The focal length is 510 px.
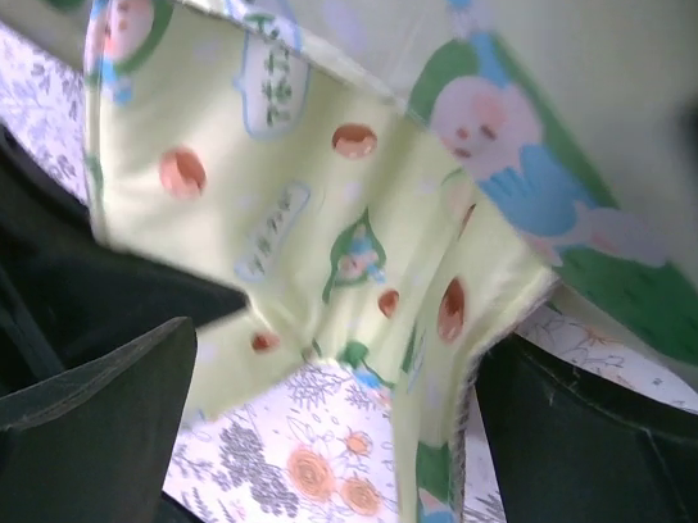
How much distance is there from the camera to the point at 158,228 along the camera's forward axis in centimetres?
19.7

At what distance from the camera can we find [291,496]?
37.2 centimetres

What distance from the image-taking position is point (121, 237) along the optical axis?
196mm

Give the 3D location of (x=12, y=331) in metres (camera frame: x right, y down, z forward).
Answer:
(-0.115, 0.024, 0.168)

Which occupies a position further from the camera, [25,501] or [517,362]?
[517,362]

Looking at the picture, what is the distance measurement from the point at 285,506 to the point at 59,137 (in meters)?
0.380

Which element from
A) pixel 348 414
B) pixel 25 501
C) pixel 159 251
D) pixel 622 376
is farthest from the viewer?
pixel 348 414

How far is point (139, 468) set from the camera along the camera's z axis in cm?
10.6

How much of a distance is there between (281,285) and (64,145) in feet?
1.085

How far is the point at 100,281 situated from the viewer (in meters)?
0.184

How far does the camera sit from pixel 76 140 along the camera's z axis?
0.441 metres

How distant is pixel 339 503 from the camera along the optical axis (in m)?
0.348

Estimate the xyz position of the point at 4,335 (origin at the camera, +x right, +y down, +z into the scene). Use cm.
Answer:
(-11.8, 2.5, 16.8)

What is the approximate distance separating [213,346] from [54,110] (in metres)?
0.346

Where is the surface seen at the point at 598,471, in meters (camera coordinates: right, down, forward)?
(0.038, 0.032, 0.077)

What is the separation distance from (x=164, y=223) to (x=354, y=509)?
0.806 ft

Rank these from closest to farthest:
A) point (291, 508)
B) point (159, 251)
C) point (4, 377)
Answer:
point (4, 377), point (159, 251), point (291, 508)

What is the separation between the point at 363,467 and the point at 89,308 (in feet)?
0.700

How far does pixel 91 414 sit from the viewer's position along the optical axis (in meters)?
0.085

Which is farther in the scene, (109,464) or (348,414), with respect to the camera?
(348,414)

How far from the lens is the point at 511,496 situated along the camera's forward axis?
11.6 cm

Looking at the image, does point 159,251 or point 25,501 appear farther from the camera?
point 159,251

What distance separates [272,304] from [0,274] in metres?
0.115
